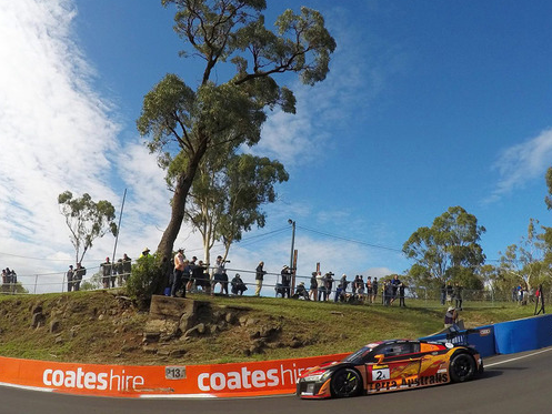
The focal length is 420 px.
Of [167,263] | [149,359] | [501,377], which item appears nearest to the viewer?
[501,377]

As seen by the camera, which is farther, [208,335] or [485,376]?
[208,335]

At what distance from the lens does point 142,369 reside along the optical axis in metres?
13.0

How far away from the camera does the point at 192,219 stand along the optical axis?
39.1m

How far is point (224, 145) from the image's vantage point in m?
27.6

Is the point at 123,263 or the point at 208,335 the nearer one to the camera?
the point at 208,335

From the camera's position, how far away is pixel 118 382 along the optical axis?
13.2m

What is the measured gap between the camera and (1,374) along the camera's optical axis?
51.9 feet

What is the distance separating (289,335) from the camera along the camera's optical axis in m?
18.0

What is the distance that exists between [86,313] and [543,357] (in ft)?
62.0

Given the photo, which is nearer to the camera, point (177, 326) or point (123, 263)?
point (177, 326)

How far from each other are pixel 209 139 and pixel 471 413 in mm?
16107

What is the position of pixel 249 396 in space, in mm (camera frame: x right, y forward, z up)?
(-717, 11857, -5197)

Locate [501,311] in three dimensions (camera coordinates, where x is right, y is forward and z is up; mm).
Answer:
(15662, 29064, -7208)

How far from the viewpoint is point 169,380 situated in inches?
500

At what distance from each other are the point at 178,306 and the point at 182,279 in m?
1.38

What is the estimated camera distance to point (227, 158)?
34406 mm

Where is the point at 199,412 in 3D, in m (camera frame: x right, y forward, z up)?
(-1.72, 9.82, -4.63)

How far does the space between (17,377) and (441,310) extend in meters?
22.9

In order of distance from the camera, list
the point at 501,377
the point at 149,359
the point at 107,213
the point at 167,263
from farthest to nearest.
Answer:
the point at 107,213 → the point at 167,263 → the point at 149,359 → the point at 501,377

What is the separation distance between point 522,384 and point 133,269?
15898 millimetres

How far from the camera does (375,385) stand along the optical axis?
10.6 m

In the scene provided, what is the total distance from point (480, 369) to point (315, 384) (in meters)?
4.48
